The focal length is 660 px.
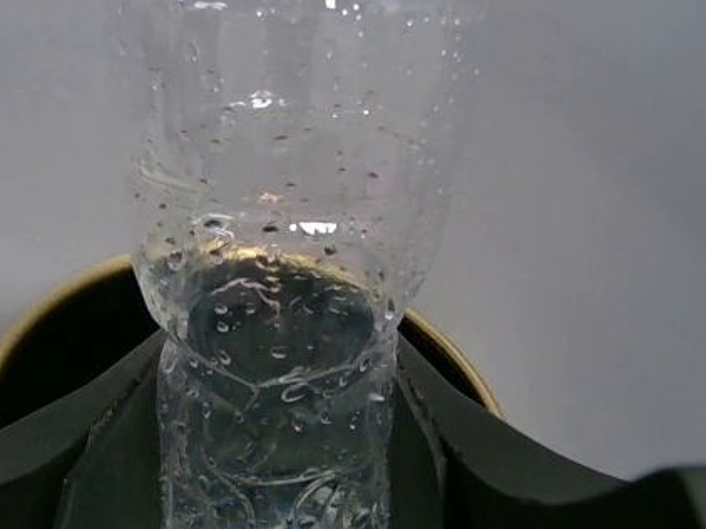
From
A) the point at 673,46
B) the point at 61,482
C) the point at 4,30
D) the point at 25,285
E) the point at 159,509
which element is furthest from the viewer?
the point at 25,285

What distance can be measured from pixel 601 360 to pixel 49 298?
36.5cm

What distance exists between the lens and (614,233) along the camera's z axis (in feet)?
1.501

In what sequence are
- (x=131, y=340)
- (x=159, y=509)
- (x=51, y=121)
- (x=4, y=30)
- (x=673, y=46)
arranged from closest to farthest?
1. (x=159, y=509)
2. (x=131, y=340)
3. (x=673, y=46)
4. (x=4, y=30)
5. (x=51, y=121)

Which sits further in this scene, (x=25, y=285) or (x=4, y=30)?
(x=25, y=285)

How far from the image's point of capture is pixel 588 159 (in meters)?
0.478

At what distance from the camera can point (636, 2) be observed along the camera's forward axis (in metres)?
0.440

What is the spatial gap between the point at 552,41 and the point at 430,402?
0.466 metres

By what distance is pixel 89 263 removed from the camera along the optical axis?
58.7 centimetres

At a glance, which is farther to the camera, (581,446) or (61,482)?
(581,446)

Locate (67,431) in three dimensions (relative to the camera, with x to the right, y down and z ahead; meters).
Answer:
(-0.039, 0.023, 0.086)

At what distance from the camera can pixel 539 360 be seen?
0.524 metres

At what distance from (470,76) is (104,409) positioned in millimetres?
524

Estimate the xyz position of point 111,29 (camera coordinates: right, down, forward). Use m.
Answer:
(-0.178, -0.173, 0.472)

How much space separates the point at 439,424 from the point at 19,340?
220 mm

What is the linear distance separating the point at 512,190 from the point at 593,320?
131 mm

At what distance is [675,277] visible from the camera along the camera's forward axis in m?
0.418

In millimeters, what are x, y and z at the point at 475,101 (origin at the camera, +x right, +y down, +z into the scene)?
(107, -143, 587)

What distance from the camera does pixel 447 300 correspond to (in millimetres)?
632

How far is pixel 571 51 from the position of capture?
19.32 inches

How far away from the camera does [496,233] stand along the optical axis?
567mm

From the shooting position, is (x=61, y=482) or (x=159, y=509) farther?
(x=159, y=509)

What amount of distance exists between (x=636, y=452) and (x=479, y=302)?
0.187m
